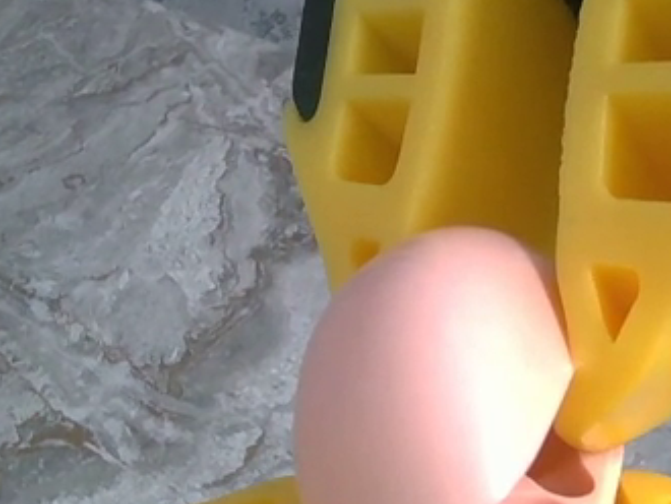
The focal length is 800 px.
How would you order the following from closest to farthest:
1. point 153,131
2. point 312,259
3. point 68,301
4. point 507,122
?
1. point 507,122
2. point 68,301
3. point 312,259
4. point 153,131

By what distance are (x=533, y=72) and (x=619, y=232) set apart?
0.035 metres

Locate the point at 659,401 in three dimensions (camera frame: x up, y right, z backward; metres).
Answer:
(-0.014, 0.029, -0.069)

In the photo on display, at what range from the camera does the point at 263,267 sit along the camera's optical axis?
476 millimetres

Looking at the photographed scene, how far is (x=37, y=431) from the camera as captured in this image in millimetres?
377

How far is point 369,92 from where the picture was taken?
0.088 meters

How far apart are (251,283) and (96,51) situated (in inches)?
9.76

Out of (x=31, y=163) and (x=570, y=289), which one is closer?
(x=570, y=289)

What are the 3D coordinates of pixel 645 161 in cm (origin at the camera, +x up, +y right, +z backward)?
(0.8, 2.8, -7.0)

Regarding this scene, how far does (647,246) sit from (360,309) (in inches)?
0.95

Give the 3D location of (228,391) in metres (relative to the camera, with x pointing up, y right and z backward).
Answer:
(-0.069, -0.052, -0.409)

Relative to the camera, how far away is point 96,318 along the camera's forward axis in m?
0.428

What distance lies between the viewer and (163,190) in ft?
1.662

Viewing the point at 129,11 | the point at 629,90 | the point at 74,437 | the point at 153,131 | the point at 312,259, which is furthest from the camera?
the point at 129,11

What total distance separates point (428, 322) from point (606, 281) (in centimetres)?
1.7

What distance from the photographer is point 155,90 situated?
0.581 meters

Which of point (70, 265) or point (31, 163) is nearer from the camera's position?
point (70, 265)

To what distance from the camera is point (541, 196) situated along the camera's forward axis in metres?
0.096

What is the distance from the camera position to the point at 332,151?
0.090 m

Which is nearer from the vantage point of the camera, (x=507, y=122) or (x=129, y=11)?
(x=507, y=122)

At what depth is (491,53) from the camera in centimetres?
8.7

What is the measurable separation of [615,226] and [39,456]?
0.351 metres
